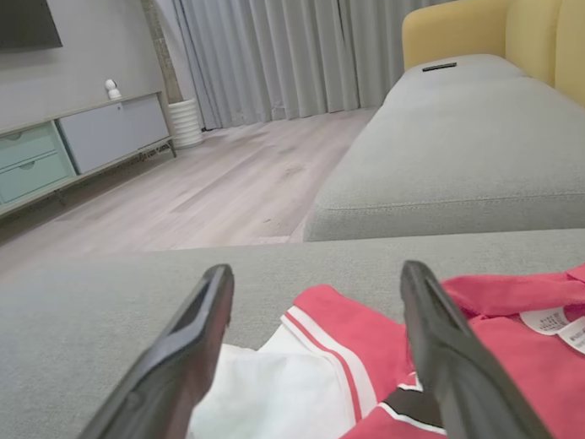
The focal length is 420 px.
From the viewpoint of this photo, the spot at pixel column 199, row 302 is 0.096 m away.
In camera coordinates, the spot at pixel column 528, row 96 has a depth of 1.027 m.
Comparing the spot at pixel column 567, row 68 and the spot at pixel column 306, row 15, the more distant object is the spot at pixel column 306, row 15.
